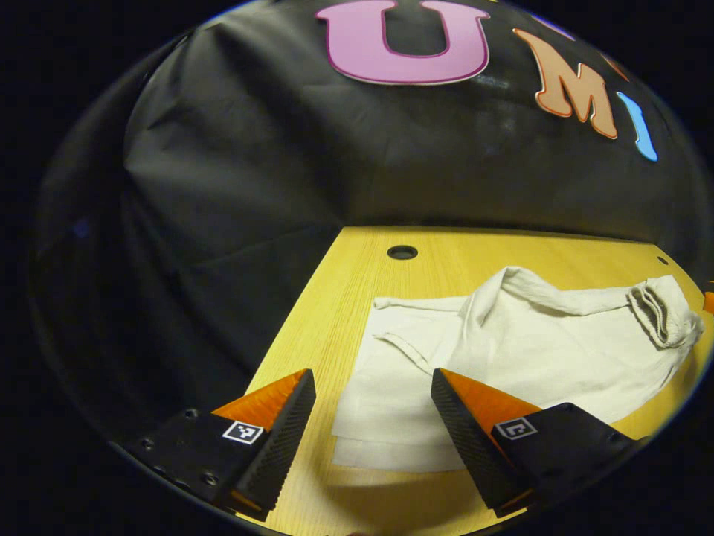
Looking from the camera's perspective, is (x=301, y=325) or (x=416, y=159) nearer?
(x=301, y=325)

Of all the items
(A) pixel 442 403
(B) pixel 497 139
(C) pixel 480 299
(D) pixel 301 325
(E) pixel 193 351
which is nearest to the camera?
(A) pixel 442 403

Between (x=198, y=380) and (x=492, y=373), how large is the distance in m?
0.625

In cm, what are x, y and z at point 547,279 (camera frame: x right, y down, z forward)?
(29.5, 1.9, 28.5)

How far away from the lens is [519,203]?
1.302ft

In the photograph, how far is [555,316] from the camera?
0.626 ft

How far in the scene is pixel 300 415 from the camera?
4.02 inches

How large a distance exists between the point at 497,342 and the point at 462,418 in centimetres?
12.8

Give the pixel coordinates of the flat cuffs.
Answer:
[390,440]

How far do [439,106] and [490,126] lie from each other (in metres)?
0.100

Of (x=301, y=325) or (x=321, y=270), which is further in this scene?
(x=321, y=270)

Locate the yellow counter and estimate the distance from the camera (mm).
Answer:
[344,298], 292 mm

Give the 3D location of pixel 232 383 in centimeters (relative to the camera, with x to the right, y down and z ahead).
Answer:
(-33.5, 33.8, 49.8)

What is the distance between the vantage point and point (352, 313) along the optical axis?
26.5 cm

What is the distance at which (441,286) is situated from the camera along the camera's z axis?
0.983ft

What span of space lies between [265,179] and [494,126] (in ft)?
1.437

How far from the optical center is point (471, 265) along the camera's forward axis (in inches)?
13.54

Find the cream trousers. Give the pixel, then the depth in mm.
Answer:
[529,356], 153 mm

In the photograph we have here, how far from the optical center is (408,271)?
1.118ft

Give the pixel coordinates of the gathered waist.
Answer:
[664,316]

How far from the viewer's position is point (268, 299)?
54.0cm
